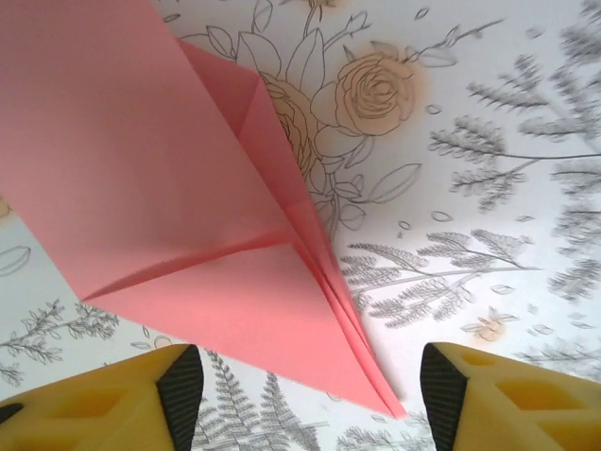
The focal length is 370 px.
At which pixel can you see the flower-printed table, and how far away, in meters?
(489,187), 0.127 meters

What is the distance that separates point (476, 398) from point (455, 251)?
7.6 cm

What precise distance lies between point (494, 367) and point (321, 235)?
0.07 metres

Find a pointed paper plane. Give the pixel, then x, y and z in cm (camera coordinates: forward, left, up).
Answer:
(187, 234), at (13.3, 4.1, -0.3)

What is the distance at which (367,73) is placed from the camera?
121 millimetres

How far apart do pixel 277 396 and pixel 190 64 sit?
5.12 inches

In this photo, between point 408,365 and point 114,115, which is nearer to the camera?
point 114,115

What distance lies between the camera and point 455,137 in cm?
12.4

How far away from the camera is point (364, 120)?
125 mm

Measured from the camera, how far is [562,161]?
124 millimetres

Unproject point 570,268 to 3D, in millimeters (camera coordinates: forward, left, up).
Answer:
(132, -99, -16)

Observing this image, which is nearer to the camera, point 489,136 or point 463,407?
point 463,407

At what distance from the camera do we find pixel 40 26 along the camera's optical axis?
0.12 m

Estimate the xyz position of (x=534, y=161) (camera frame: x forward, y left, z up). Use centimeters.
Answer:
(12.4, -8.0, 2.2)

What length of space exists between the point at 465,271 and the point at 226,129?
0.10 m

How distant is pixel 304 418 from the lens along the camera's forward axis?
154mm

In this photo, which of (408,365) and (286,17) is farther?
(408,365)

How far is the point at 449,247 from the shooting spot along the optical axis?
0.13 m

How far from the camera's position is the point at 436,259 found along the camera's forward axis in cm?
13.4
